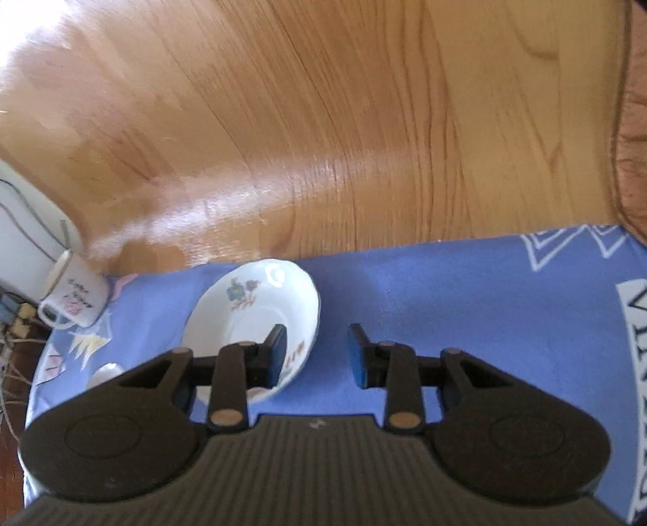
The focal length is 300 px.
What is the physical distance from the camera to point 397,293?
0.624 feet

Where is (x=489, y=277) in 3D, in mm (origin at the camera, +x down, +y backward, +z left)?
(11, -168, -109)

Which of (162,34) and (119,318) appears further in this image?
(119,318)

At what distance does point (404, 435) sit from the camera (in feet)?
0.17

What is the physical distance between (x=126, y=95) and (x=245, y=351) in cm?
26.9

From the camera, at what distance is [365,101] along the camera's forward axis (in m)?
0.19

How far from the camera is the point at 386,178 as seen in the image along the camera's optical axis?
0.750 ft

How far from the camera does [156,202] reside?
328mm

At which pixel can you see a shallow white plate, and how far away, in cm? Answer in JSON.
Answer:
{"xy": [251, 307], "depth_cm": 23.3}

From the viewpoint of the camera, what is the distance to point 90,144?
26.6 centimetres

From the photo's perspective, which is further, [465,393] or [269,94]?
[269,94]

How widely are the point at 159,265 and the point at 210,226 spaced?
0.10 m

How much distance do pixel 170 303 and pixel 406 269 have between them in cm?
23.0

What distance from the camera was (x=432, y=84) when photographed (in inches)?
6.71

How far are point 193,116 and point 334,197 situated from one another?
0.477ft

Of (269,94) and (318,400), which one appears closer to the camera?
(318,400)

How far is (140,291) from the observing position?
32.1cm

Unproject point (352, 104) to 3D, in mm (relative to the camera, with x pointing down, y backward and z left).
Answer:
(-113, -198, -26)

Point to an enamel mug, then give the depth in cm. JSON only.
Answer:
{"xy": [77, 300], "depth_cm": 31.2}
